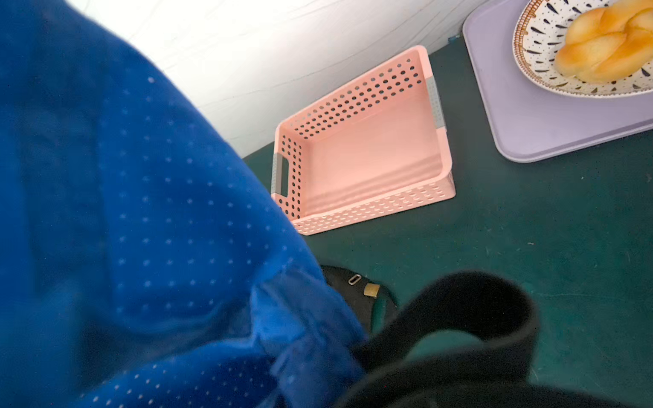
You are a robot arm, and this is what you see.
What is the direct line distance between the surface at [511, 47] and the surface at [645, 248]? Use centimetres. ~28.9 cm
Guess how far the surface at [348, 171] is from the lens. Use centimetres. ~52.7 cm
camera to the surface at [511, 47] distance pls
Use centimetres. ~43.1 cm
What distance is the surface at [389, 283] from the camera at? Use centimetres. ~42.6 cm
Which has the larger distance to the camera, the surface at [422, 236] or the surface at [645, 248]? the surface at [422, 236]
